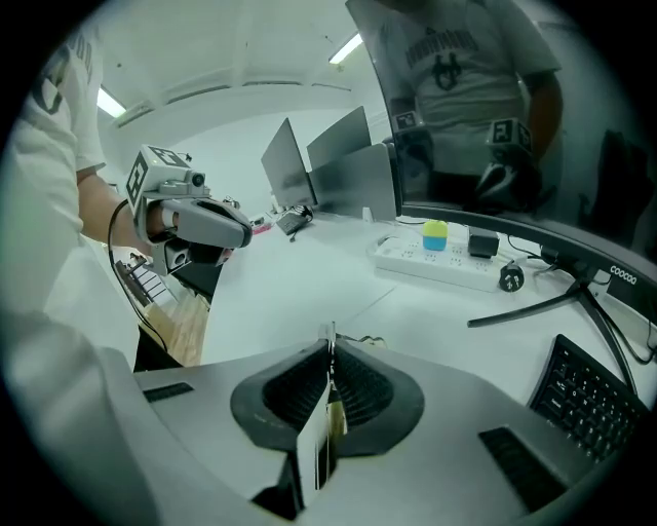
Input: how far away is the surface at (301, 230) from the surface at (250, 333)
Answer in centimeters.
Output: 54.9 cm
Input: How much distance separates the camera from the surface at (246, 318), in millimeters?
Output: 272 mm
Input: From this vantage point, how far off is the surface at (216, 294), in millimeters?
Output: 392 mm
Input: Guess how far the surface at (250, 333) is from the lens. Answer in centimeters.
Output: 23.8 cm
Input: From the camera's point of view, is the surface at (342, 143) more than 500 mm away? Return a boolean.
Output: true
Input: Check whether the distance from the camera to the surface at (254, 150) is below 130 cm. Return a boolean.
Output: false
